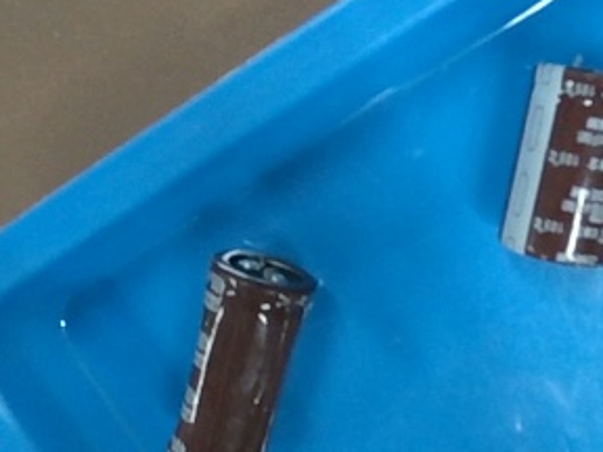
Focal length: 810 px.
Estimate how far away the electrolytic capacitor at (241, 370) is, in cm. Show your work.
Physical size ≈ 2.3 cm
Opposite edges: (196, 359), (281, 381)
Size in pixels = √((281 - 196)² + (381 - 359)²) = 88 px
Depth = focal length × physical size / size in pixels = 810 × 2.3 / 88 = 21.2 cm
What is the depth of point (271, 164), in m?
0.23
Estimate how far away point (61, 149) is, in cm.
23.5
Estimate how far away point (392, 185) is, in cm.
22.5
